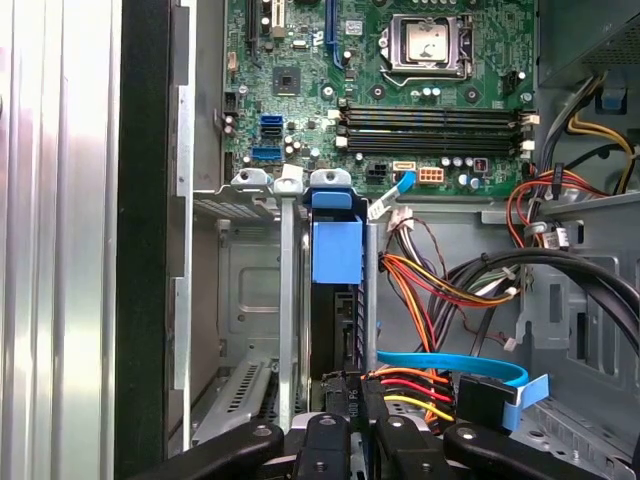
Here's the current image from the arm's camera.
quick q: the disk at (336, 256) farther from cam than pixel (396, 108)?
No.
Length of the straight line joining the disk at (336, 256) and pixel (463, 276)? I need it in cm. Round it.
14 centimeters.
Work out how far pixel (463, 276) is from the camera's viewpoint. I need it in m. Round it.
0.27 meters.
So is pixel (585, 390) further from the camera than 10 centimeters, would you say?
Yes.
